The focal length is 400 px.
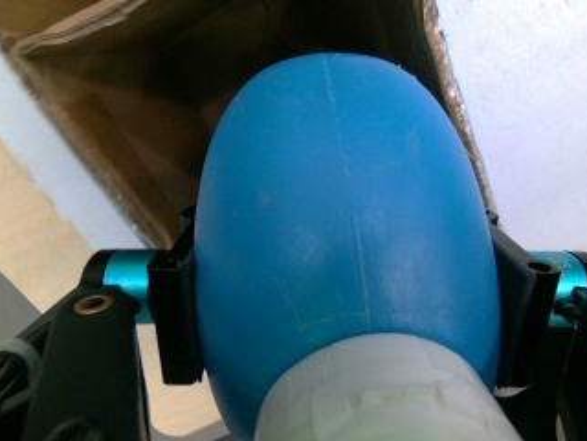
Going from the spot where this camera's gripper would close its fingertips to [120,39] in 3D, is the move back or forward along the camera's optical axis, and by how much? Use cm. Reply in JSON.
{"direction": "forward", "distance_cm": 1.8}

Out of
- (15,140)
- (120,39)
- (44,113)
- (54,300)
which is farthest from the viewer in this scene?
(54,300)

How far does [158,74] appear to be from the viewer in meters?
0.204

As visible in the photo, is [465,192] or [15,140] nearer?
[465,192]

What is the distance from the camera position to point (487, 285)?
0.255 ft

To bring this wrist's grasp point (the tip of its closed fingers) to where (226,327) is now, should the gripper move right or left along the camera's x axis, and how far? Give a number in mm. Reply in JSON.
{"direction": "left", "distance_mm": 24}

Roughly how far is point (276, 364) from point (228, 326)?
0.012 meters

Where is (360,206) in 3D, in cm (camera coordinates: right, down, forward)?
(1.2, -0.2, 7.2)

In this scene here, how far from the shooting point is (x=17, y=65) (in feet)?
0.309

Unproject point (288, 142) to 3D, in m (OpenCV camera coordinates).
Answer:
(-0.001, -0.015, 0.076)

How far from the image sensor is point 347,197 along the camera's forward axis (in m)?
0.073

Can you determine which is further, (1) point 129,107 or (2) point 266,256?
(1) point 129,107

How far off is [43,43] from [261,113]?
5.6 cm

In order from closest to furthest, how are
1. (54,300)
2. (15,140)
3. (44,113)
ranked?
(44,113)
(15,140)
(54,300)

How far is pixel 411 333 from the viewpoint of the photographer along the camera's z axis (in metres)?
0.068

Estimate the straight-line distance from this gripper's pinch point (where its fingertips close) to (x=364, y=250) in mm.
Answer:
43

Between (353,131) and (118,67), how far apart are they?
4.62 inches

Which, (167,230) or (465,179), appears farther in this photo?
(167,230)

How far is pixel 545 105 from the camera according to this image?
0.282 meters

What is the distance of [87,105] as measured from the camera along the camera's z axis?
11.5 centimetres

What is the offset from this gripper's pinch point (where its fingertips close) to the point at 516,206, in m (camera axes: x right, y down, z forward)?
(0.164, -0.018, 0.195)

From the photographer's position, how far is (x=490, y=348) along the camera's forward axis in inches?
3.00

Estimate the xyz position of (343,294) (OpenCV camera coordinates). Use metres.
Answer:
(0.009, 0.013, 0.069)

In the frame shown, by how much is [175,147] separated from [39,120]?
0.483ft

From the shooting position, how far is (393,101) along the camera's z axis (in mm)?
80
